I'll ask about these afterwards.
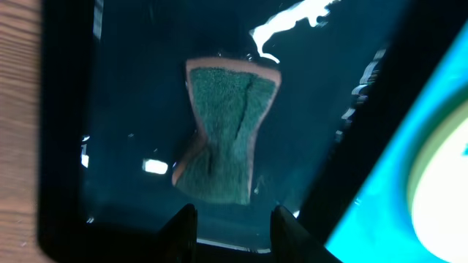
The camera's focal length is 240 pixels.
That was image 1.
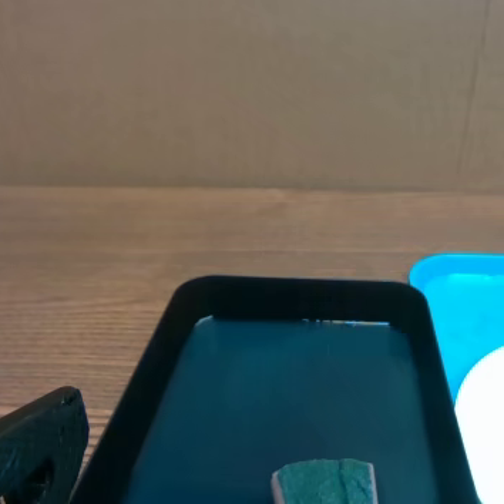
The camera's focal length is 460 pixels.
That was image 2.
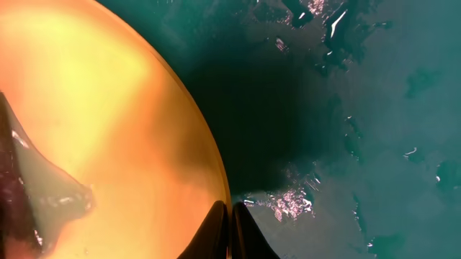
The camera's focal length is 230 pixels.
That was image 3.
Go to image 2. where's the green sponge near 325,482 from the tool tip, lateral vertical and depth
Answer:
0.7 cm to the right, 13.0 cm down, 8.2 cm forward
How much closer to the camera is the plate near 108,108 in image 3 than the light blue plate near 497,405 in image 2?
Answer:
18.3 cm
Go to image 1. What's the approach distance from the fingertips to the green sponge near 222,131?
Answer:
5.7 cm
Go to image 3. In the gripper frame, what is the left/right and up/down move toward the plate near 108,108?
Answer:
5.4 cm to the left, 3.6 cm up
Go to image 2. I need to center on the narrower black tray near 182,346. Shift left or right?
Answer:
left
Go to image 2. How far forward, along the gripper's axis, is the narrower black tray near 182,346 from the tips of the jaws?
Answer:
20.6 cm
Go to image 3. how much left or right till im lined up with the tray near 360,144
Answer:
5.4 cm to the right
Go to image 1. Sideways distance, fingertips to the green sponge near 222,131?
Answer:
0.7 cm to the left
